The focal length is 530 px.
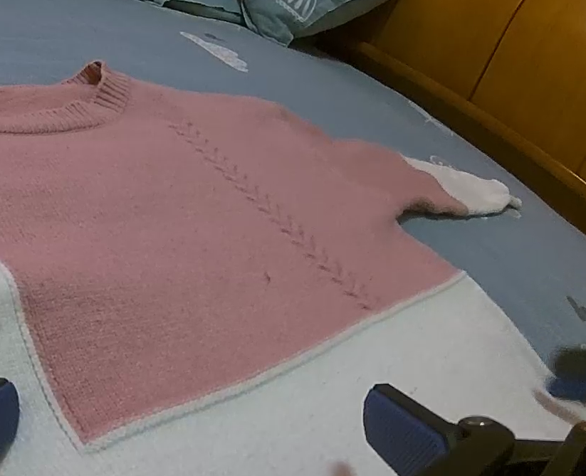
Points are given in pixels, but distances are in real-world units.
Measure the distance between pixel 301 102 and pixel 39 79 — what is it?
33.6cm

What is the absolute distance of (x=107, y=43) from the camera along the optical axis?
50.2cm

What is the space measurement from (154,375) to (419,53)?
3.366 feet

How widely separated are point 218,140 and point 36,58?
17.3cm

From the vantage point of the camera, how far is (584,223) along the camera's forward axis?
859 millimetres

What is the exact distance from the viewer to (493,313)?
0.33 m

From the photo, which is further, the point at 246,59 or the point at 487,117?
the point at 487,117

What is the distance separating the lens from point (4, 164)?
0.22 m

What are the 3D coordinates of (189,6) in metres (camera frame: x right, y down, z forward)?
(-0.181, -0.442, 0.926)

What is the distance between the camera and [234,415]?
0.545 ft

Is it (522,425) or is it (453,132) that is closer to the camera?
(522,425)

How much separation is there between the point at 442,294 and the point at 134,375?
0.705 ft

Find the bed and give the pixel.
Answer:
(28, 18)

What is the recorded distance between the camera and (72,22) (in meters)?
0.53

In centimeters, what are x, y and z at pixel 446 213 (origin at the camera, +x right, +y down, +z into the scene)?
(14.6, -2.4, 48.9)

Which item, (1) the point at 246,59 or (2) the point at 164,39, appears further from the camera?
(1) the point at 246,59

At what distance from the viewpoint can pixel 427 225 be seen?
44.1cm

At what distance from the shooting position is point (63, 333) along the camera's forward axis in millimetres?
157
